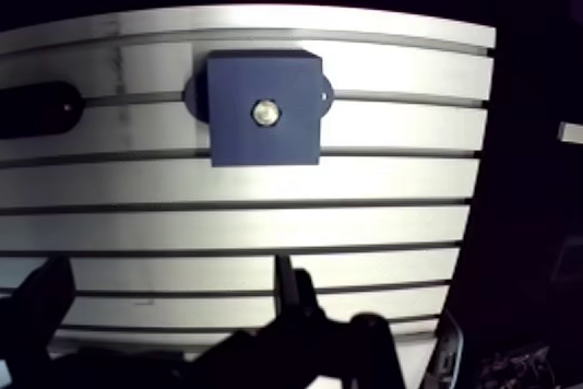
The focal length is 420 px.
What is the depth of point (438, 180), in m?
0.37
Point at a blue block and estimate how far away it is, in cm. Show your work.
Location: (253, 75)
Edges: (208, 108), (324, 106)
Apparent size = sqrt((324 - 208)**2 + (108 - 106)**2) = 116 px
True size ~ 7.6 cm
Depth = focal length * true size / apparent size = 420 * 7.6 / 116 = 27.5 cm
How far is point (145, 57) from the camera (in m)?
0.31
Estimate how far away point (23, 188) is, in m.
0.36
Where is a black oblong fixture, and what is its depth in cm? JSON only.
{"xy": [34, 110], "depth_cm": 31.1}
